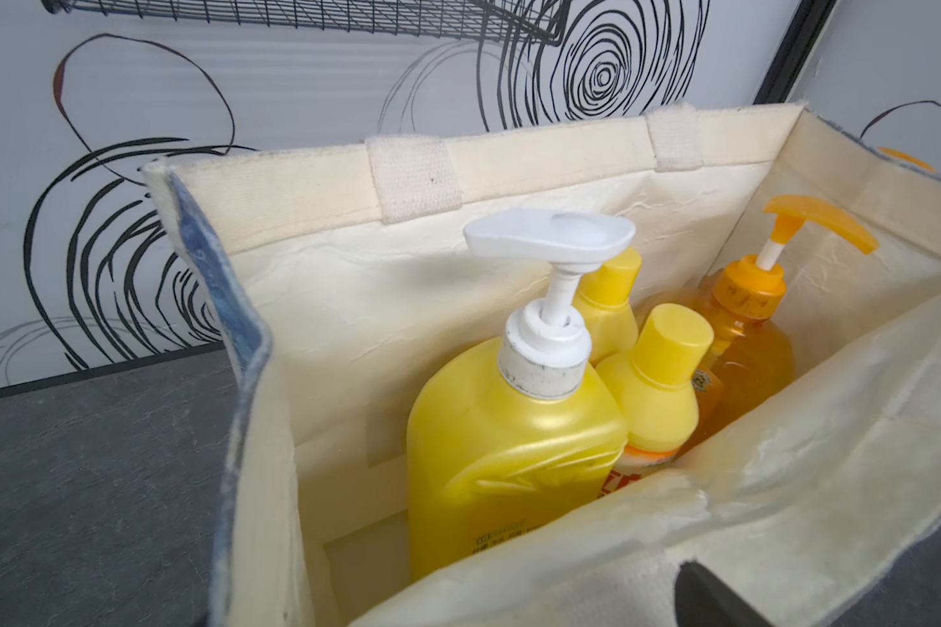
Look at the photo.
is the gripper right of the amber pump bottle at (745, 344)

No

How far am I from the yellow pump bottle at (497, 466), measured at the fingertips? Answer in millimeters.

Roughly 75 mm.

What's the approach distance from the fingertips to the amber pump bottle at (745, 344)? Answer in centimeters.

Around 17.7 cm to go.

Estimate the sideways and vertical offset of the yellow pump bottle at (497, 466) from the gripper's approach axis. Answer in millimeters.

The gripper should go 8 mm right and 32 mm down.

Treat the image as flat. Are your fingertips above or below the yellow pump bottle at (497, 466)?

The fingertips appear below the yellow pump bottle at (497, 466) in the image.

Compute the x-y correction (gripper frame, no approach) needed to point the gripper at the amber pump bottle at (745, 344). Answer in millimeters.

Aligning the claw with the amber pump bottle at (745, 344) in the gripper frame takes 169 mm right and 39 mm down.

